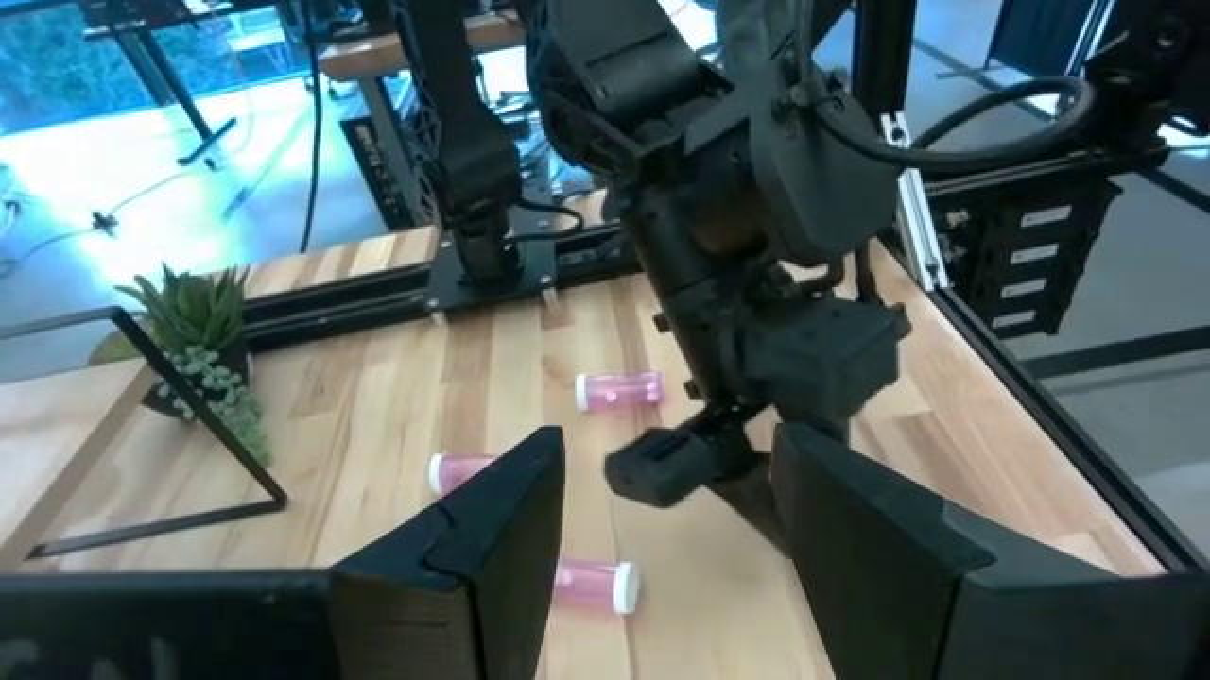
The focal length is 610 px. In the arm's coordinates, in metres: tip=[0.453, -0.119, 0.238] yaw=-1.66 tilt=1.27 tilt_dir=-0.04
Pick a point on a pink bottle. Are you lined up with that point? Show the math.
Pink bottle: at (602, 390)
Spot straight below the gripper: below the picture
Error right in the picture ≈ -0.052 m
Error up in the picture ≈ 0.267 m
Picture right, in the arm's axes = (cos(yaw), sin(yaw)) = (cos(-1.66), sin(-1.66)) = (-0.089, -0.996)
Picture up, in the arm's axes = (-sin(yaw), cos(yaw)) = (0.996, -0.089)
Move = error right · picture right + error up · picture up = -0.052 · (-0.089, -0.996) + 0.267 · (0.996, -0.089) = (0.271, 0.028) m
Goal = tip + move = (0.453, -0.119) + (0.271, 0.028) = (0.724, -0.091) m
Distance to move = √(0.271² + 0.028²) = 0.272 m
Lined up (within 0.02 m)? 0.272 ≥ 0.02, so no
